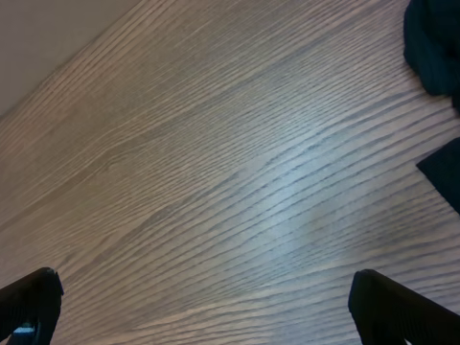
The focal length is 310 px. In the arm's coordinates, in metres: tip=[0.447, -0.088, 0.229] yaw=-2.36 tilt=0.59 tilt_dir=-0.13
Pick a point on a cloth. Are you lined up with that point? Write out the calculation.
Cloth: at (458, 30)
Going straight down, the gripper lands at: (295, 213)
Offset right in the image ≈ 0.128 m
Offset up in the image ≈ 0.152 m
Image right, in the arm's axes = (cos(yaw), sin(yaw)) = (cos(-2.36), sin(-2.36)) = (-0.710, -0.704)
Image up, in the arm's axes = (-sin(yaw), cos(yaw)) = (0.704, -0.710)
Move = offset right × image right + offset up × image up = 0.128 × (-0.710, -0.704) + 0.152 × (0.704, -0.710) = (0.016, -0.198) m
New position = tip + move = (0.447, -0.088) + (0.016, -0.198) = (0.463, -0.286) m
Length of the move = √(0.016² + (-0.198)²) = 0.199 m
Lined up (within 0.02 m)? 0.199 ≥ 0.02, so no
